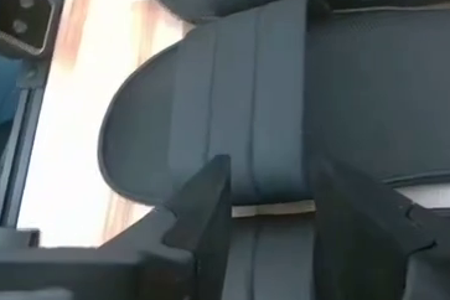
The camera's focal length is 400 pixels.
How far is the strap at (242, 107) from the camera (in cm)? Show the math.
True span ~ 8.3 cm
Edge pixels: (236, 204), (249, 11)
Span in the image = sqrt((249 - 236)**2 + (204 - 11)**2) = 193 px
Depth = focal length * true span / span in the image = 400 * 8.3 / 193 = 17.2 cm
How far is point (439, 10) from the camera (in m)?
0.186
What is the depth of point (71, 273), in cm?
3.5
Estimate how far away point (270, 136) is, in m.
0.153
